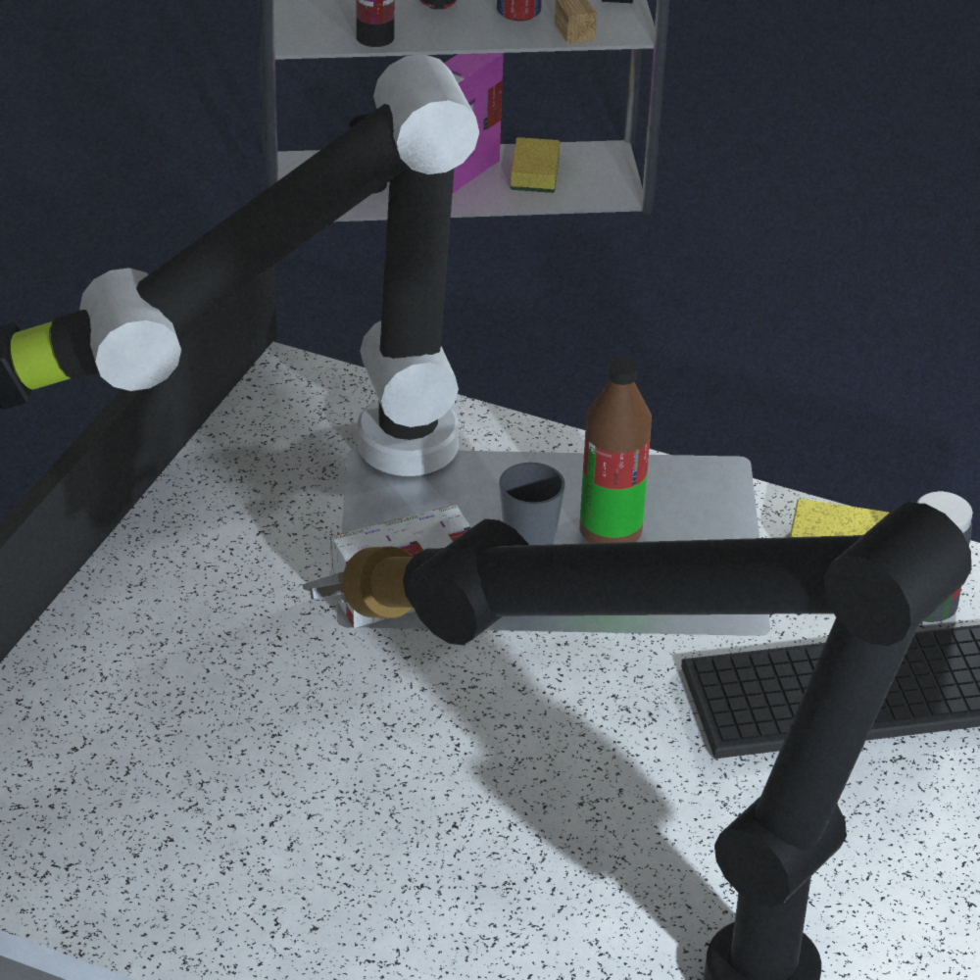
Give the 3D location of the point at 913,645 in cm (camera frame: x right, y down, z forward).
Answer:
(42.0, 15.4, 267.9)

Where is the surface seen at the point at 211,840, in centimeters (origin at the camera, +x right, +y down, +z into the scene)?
(-25.5, 32.0, 247.4)

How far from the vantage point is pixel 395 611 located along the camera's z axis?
2.399m

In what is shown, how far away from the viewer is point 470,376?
4.068 meters

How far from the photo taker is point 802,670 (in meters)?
2.646

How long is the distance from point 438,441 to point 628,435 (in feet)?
0.839

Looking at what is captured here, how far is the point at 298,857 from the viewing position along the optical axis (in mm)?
2461

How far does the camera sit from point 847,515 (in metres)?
2.794

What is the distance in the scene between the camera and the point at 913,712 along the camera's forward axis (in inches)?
102.54

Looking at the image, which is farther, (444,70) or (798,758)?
(444,70)

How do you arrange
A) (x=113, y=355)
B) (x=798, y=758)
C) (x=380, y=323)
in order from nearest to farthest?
(x=798, y=758) < (x=113, y=355) < (x=380, y=323)

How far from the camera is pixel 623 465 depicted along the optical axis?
2.737 m

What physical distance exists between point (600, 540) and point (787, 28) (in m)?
2.319

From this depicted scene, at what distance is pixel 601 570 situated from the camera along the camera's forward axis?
7.050ft

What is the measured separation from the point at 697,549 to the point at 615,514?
68.0 centimetres

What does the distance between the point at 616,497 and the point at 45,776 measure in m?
0.647

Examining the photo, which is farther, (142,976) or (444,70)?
(444,70)
